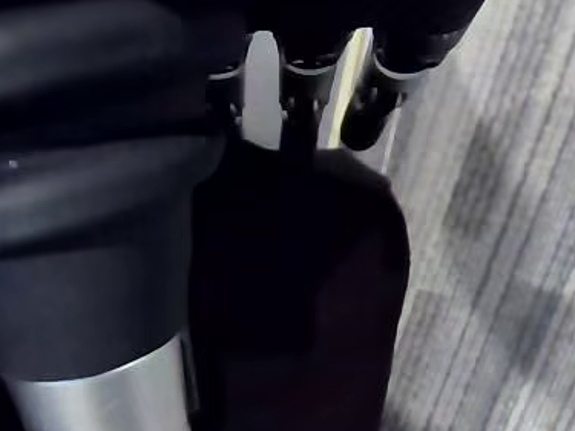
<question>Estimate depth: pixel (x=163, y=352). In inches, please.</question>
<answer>2.6</answer>
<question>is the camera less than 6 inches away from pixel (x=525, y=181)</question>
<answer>no</answer>
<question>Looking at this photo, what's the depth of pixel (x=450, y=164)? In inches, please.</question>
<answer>14.5</answer>
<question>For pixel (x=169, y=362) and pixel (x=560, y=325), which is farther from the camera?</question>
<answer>pixel (x=560, y=325)</answer>
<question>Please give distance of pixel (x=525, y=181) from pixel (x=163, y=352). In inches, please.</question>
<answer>13.2</answer>
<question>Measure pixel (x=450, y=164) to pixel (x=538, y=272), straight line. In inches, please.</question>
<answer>3.7</answer>
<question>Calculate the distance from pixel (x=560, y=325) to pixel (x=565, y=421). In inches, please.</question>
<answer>2.4</answer>
